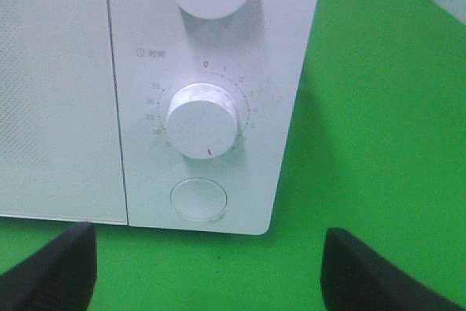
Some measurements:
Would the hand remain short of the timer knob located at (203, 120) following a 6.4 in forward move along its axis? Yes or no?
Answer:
No
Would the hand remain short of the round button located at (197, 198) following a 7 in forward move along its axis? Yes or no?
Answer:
No
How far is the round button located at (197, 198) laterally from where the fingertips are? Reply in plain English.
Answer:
About 0.3 in to the left, I think.
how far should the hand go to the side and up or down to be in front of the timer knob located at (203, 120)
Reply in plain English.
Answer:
0.1 in to the left and 0.6 in up to line up with the timer knob located at (203, 120).
